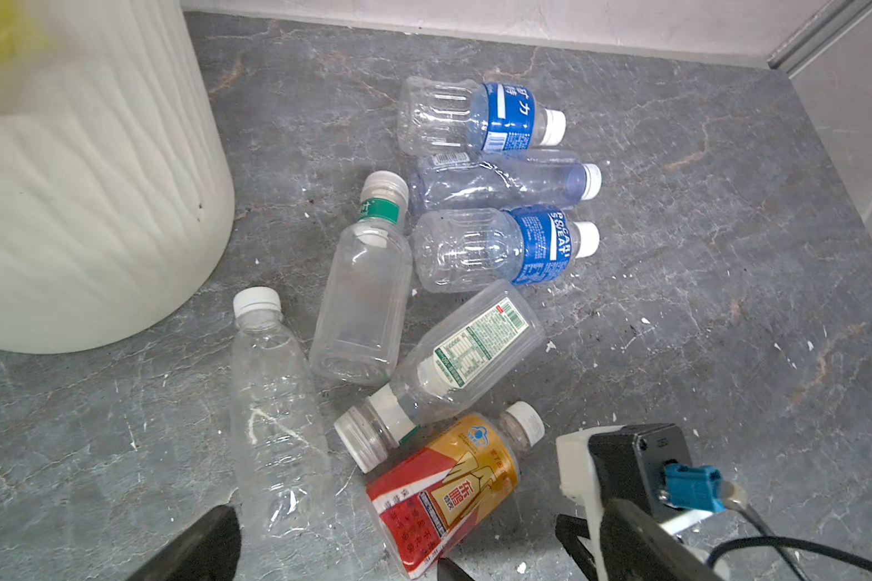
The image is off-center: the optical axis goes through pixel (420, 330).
Relative to the gripper's fingertips, what are the x, y and z of the green-and-white label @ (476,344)? Camera axes x right, y up, z backward; units cm. (3.9, 3.3, -16.9)
hey, could you tell me where the Pocari Sweat bottle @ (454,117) is compared to the gripper's fingertips? i'd like x, y, z in cm, with the camera's axes being x right, y up, z backward. (2.8, 21.5, -23.5)
